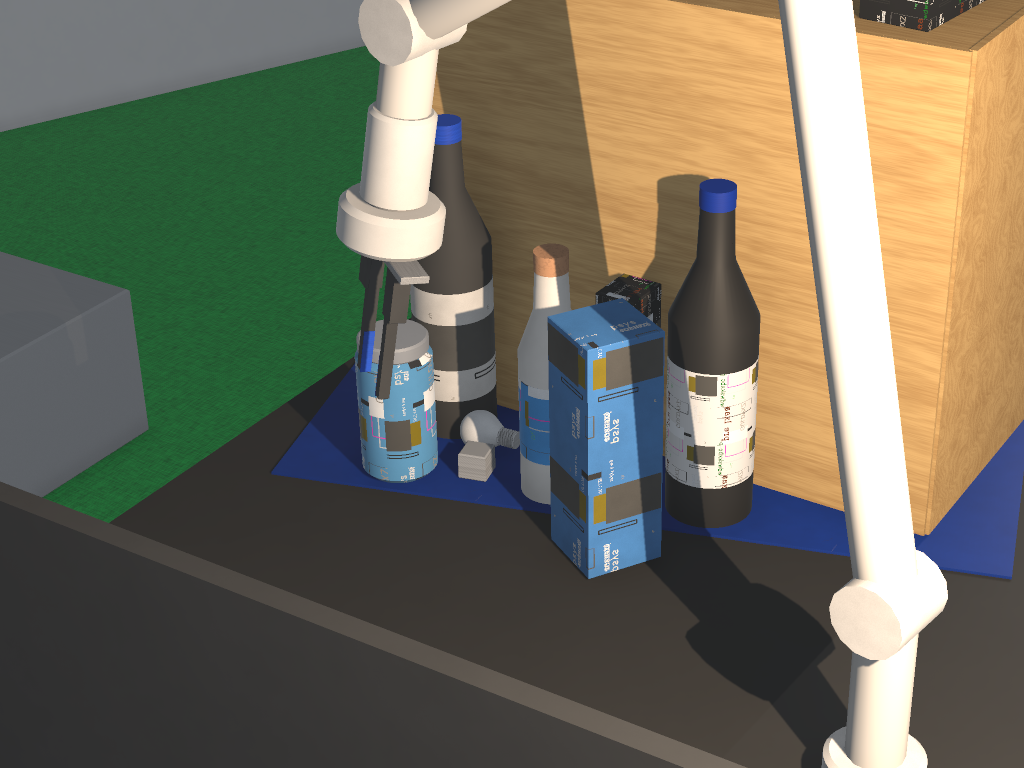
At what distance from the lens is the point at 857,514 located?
1193mm

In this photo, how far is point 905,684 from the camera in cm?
124.5

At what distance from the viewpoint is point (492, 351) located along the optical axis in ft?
5.659

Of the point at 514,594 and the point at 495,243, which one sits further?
the point at 495,243

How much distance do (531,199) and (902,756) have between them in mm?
623

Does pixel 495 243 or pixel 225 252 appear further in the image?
pixel 225 252

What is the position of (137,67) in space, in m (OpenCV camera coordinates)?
(-0.972, -0.822, 4.848)

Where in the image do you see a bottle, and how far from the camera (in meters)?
(712, 375), 1.528 meters

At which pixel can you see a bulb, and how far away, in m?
(487, 430), 1.699 m

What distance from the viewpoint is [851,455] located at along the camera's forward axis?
3.864 feet

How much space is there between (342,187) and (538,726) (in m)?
3.236

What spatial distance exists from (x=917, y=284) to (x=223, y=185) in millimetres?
3076

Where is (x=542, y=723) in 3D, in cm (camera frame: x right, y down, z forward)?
(2.0, 21.8, 119.8)

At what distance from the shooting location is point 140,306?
3.822 meters

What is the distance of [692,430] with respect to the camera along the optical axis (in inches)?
61.37

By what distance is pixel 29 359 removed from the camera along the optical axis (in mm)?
3076

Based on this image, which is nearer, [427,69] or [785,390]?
[427,69]

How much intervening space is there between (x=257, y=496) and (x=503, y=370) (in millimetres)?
268

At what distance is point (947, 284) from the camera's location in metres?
1.467
